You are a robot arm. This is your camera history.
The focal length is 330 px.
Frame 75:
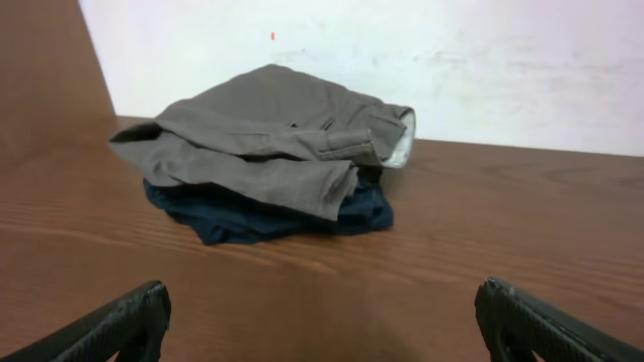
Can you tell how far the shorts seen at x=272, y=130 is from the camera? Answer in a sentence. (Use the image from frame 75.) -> I'd say 299 mm.
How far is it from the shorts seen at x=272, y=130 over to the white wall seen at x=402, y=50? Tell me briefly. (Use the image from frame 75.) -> Somewhere around 337 mm.
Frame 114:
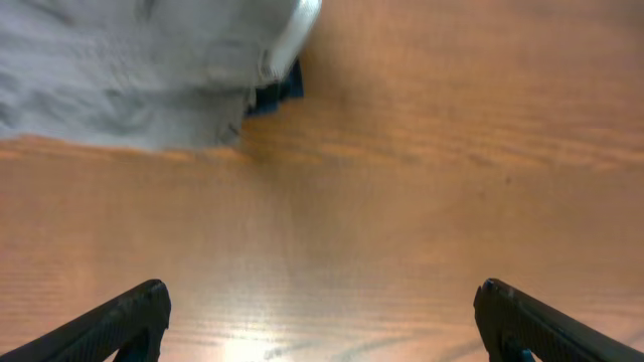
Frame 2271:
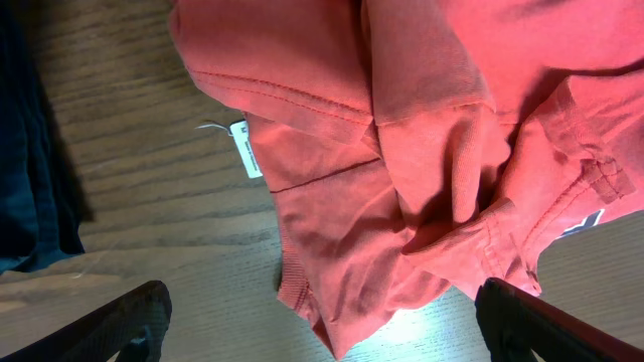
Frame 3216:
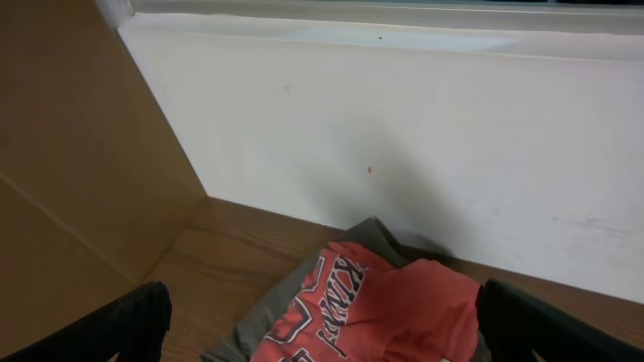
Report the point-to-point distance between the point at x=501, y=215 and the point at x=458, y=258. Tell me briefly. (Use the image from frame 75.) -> Straight line: 112 mm.
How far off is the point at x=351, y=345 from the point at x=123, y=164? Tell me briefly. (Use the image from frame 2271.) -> Roughly 168 mm in a straight line.
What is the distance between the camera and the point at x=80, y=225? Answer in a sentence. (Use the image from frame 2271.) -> That's 187 mm.
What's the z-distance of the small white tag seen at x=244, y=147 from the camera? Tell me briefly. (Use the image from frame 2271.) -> Looks like 181 mm.
